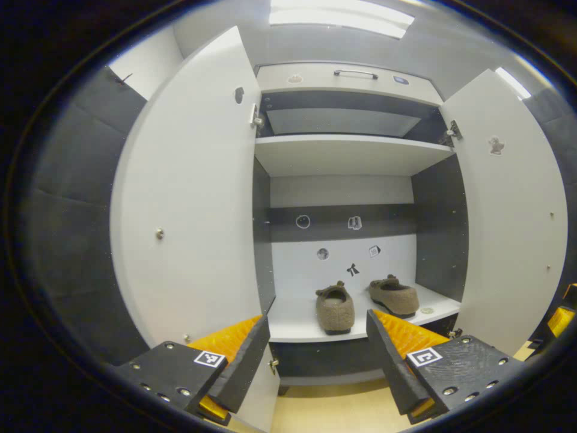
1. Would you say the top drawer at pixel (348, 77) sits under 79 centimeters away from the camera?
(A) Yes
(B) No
A
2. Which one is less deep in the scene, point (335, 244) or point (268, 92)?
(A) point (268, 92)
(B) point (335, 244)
A
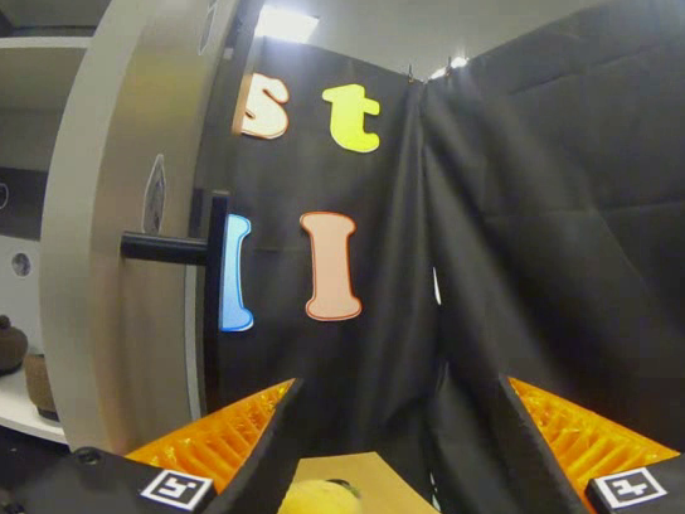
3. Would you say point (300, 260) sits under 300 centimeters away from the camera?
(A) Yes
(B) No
A
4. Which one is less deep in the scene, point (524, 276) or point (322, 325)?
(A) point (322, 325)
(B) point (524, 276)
B
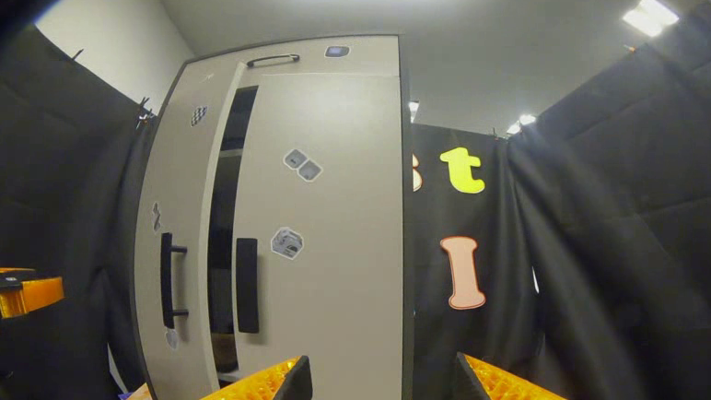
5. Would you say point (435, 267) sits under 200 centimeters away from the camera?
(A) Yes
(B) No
A
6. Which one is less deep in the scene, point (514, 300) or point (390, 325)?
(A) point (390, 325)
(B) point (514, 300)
A
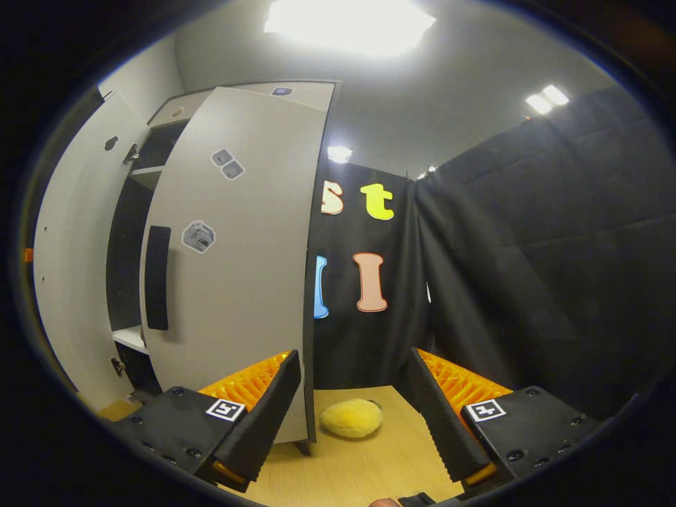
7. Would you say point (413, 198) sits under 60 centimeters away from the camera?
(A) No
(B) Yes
A
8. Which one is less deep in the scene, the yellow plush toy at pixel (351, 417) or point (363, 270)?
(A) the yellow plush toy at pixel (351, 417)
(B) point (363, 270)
A
